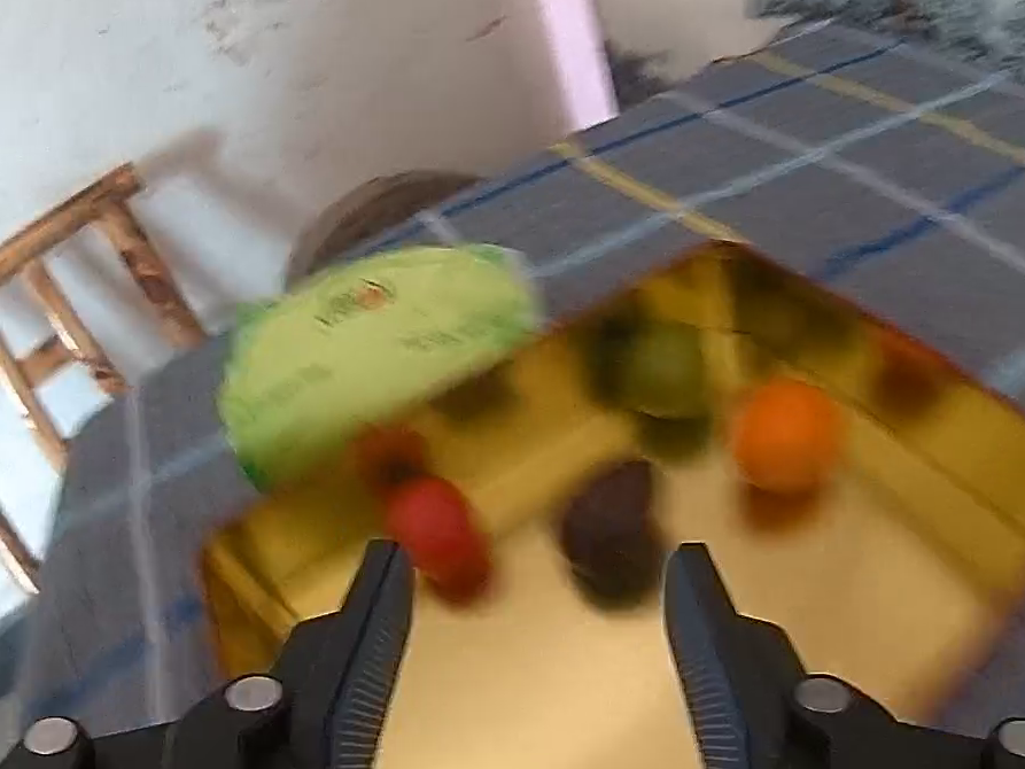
the dark brown fruit at (610, 536) est. width: 0.031m
sensor-to-orange at (789, 427) distance: 0.220m
lens-to-dark brown fruit at (610, 536) distance: 0.214m
